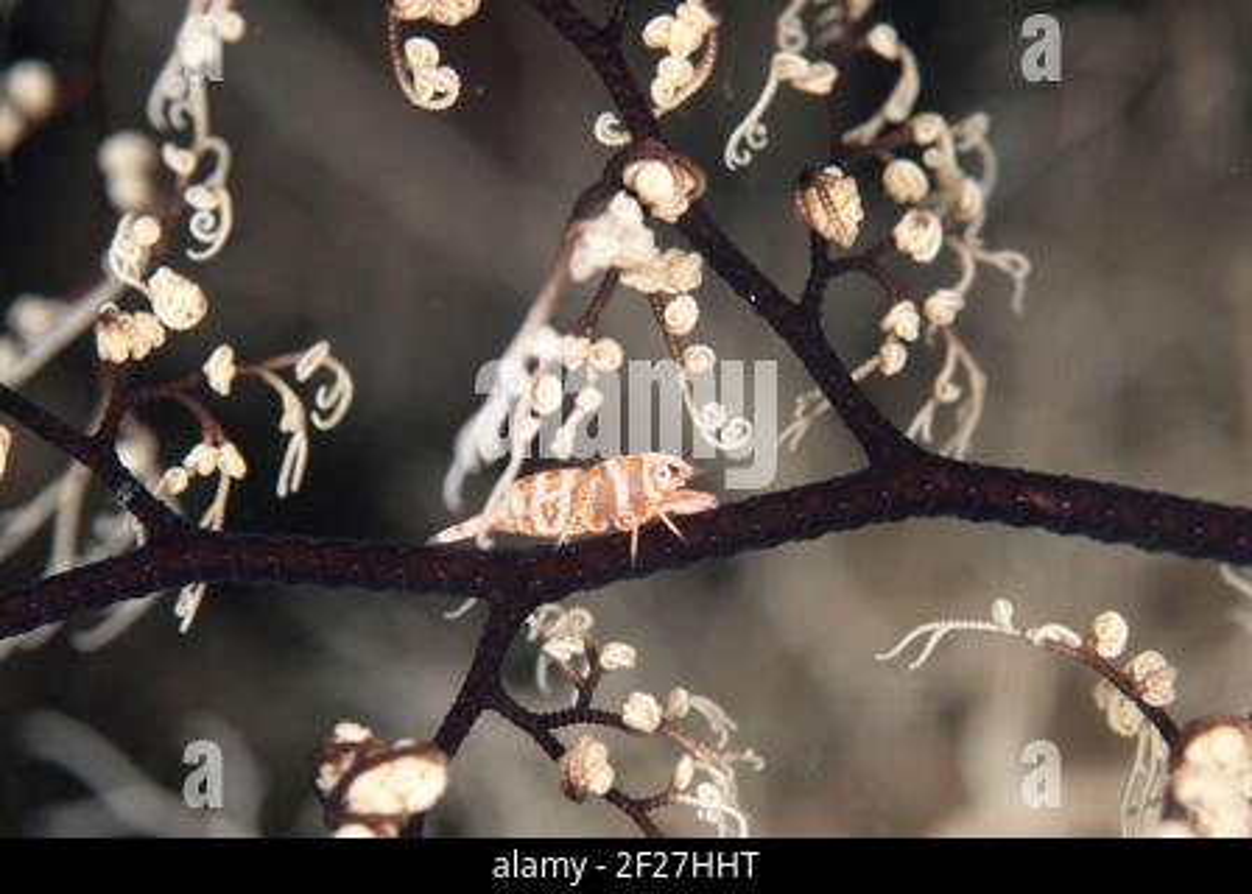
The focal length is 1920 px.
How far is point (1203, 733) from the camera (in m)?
0.093
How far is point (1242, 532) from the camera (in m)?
0.101
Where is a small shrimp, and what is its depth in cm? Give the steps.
Pixel: (593, 501)
Edges: (431, 537), (714, 495)
Size in the image = sqrt((714 - 431)^2 + (537 - 495)^2) = 286 px
Real size ≈ 1.5 cm
Distance from the camera = focal length * real size / size in the image = 1920 * 1.5 / 286 = 10.1 cm
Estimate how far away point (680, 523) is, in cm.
10.1
